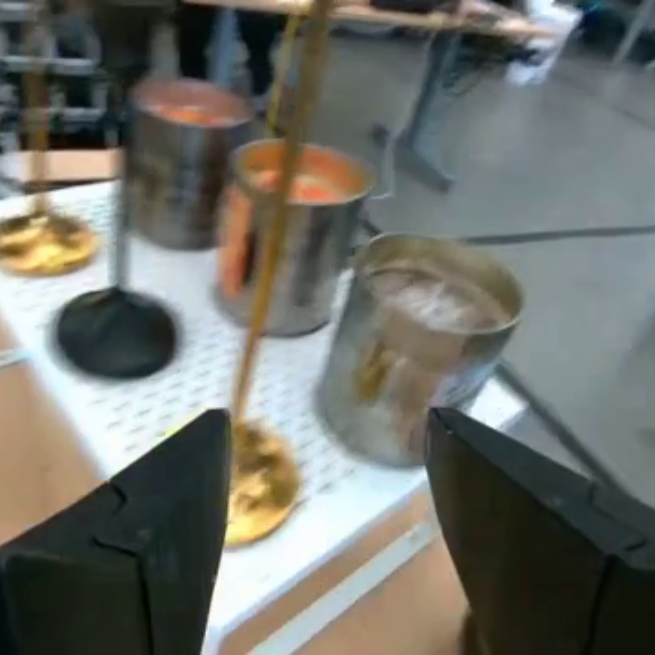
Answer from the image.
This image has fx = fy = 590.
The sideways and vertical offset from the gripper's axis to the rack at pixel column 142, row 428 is 69mm to the left and 83mm down.
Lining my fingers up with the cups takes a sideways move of 50mm to the right.
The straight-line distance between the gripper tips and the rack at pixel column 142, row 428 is 180mm.
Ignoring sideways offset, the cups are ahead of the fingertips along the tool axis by 126mm.
